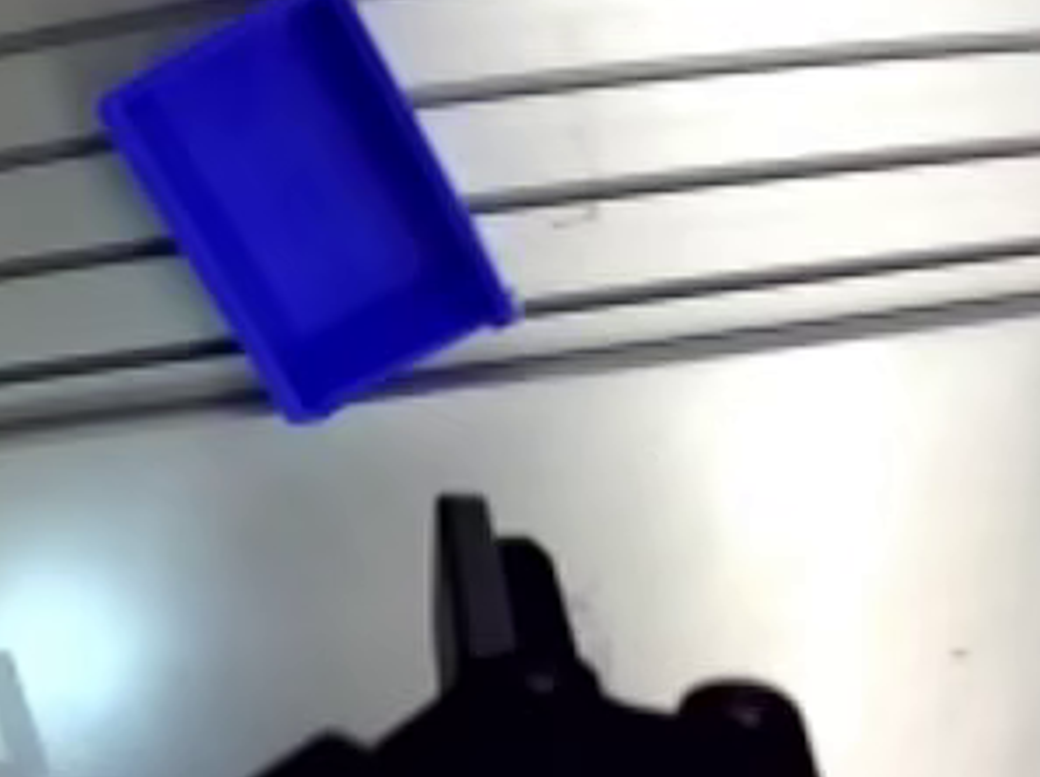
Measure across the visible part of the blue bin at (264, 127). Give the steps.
Actual size ≈ 16.0 cm
Edge pixels: (214, 38), (396, 369)
Apparent size = √((396 - 214)² + (369 - 38)²) = 378 px
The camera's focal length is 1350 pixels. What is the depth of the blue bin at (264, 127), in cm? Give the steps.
Distance = focal length × actual size / apparent size = 1350 × 16.0 / 378 = 57.1 cm
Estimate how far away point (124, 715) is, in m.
0.673
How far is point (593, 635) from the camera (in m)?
0.652
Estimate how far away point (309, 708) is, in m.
0.669
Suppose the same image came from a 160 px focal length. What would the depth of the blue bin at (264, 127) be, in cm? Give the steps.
Distance = focal length × actual size / apparent size = 160 × 16.0 / 378 = 6.8 cm
